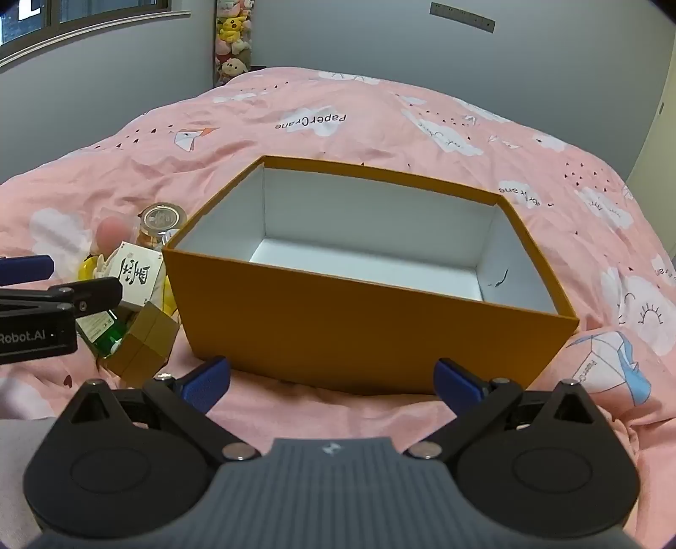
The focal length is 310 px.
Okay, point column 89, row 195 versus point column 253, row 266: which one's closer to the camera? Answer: point column 253, row 266
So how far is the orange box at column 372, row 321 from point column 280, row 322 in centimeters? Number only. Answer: 6.1
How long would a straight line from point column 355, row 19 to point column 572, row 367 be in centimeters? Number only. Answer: 222.0
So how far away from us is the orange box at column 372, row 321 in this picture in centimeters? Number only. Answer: 19.9
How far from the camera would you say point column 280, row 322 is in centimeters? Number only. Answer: 21.1
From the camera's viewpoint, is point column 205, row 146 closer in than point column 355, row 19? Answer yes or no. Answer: Yes
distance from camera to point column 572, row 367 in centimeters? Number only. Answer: 22.0
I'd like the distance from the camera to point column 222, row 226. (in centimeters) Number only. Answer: 27.9
